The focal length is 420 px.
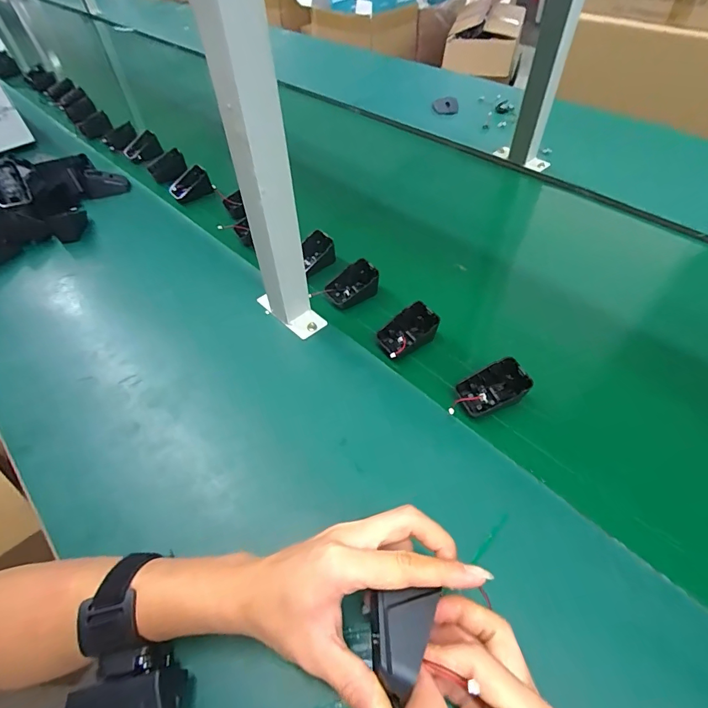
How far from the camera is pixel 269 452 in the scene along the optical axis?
1.398ft

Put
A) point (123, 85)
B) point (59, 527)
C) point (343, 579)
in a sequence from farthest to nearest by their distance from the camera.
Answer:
point (123, 85), point (59, 527), point (343, 579)

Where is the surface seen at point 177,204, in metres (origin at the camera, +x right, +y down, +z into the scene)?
(-0.316, -0.267, 0.744)

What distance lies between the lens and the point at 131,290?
599mm

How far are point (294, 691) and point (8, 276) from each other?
0.655 metres

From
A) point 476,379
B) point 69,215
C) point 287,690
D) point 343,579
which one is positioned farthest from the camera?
point 69,215

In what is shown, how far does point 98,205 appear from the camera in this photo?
721 mm

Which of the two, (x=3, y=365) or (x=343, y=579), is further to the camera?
(x=3, y=365)

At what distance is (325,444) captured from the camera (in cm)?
42.9

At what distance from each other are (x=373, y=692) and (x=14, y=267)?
71.3 centimetres

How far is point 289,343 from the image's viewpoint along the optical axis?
1.707ft

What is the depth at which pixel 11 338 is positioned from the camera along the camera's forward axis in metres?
0.531

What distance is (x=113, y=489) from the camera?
39.3 centimetres

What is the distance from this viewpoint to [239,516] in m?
0.386

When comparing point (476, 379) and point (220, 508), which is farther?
point (476, 379)

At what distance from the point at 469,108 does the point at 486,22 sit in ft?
4.547

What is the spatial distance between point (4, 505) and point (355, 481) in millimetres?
355

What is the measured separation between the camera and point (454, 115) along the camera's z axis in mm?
990

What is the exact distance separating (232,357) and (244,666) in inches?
12.30

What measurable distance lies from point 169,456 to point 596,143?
957 mm

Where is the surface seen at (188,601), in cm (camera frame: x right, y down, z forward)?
(-10.7, 16.0, 26.8)

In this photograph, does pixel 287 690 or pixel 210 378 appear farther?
pixel 210 378

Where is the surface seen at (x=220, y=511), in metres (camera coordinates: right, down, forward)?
(-0.125, 0.146, 0.388)
